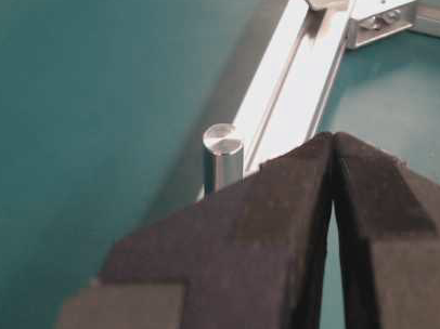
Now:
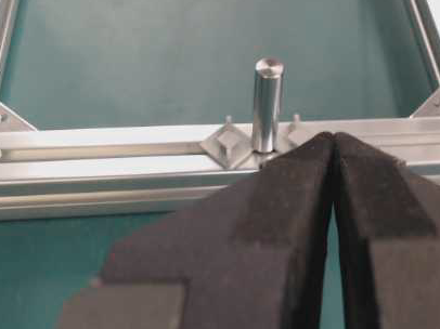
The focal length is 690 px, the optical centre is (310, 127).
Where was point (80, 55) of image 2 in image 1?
out of view
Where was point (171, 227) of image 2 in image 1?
on the gripper
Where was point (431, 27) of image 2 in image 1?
out of view
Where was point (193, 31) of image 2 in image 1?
out of view
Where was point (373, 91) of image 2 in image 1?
out of view
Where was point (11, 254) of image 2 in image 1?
out of view
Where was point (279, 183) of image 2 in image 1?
on the gripper
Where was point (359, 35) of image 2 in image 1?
out of view
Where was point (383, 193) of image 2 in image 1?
on the gripper
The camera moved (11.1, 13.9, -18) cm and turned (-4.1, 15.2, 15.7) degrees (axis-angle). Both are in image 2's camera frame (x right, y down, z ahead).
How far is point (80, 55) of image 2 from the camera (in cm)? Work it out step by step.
Same point in image 1: out of view, so can't triangulate
Depth by eye ≈ 39.5 cm
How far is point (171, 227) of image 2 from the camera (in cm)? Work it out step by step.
Same point in image 1: it moves with the camera, so can't triangulate
Depth by eye ≈ 8.9 cm
